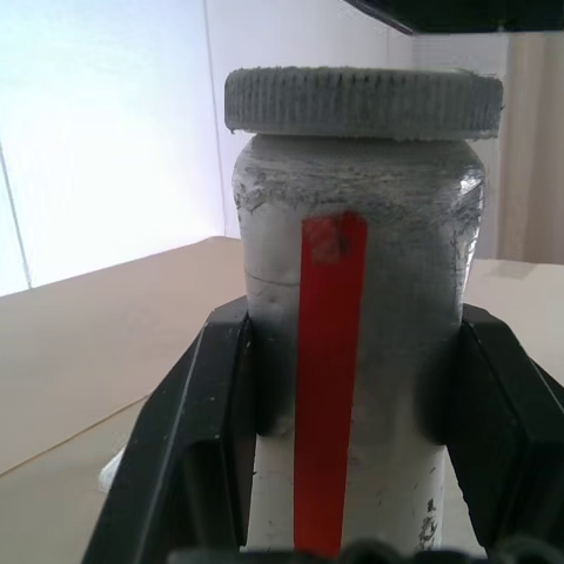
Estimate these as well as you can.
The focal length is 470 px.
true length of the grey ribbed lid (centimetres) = 4.2
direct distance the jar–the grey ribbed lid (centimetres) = 1.7
